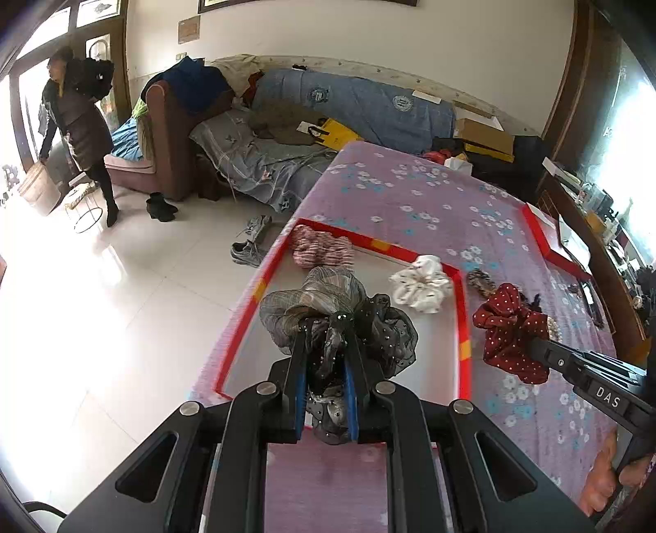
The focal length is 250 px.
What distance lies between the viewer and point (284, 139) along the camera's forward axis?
4.707ft

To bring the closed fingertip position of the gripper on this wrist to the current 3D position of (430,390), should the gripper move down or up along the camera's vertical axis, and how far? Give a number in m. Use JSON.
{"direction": "down", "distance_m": 0.103}

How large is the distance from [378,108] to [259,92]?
0.90 meters

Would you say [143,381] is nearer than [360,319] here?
No

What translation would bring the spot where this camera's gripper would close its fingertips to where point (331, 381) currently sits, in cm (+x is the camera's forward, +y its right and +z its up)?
(-2.3, 0.2, -1.4)

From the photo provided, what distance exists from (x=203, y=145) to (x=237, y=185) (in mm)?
387

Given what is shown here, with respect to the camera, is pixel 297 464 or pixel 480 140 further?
pixel 480 140

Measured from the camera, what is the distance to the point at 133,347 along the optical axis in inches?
36.42

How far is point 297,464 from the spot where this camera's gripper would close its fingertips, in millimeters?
164

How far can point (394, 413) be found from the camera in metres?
0.06

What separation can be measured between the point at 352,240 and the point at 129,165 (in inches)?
80.71

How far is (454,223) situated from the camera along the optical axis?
0.49 meters

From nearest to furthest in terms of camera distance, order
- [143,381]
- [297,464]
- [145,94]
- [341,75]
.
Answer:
[297,464]
[143,381]
[145,94]
[341,75]

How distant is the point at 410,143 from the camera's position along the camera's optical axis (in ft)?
4.69

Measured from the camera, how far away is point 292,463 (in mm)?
192

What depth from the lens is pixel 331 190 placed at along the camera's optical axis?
19.20 inches

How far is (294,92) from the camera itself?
4.759 feet

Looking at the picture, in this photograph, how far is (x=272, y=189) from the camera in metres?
1.35

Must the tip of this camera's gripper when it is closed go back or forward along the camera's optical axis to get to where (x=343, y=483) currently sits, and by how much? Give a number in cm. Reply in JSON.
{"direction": "forward", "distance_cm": 5.3}

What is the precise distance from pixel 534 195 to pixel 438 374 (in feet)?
5.13

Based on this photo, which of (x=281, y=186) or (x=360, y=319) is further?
(x=281, y=186)

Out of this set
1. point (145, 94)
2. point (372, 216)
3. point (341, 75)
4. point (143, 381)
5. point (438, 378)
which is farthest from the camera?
point (341, 75)

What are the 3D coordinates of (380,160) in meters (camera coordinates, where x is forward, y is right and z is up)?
(0.630, 0.146, 0.309)

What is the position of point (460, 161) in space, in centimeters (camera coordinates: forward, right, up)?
(107.6, 69.0, 57.8)

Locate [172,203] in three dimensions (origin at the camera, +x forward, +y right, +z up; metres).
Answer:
(1.607, -1.169, 0.533)

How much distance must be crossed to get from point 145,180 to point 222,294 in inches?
50.77

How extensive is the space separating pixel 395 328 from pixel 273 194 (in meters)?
1.38
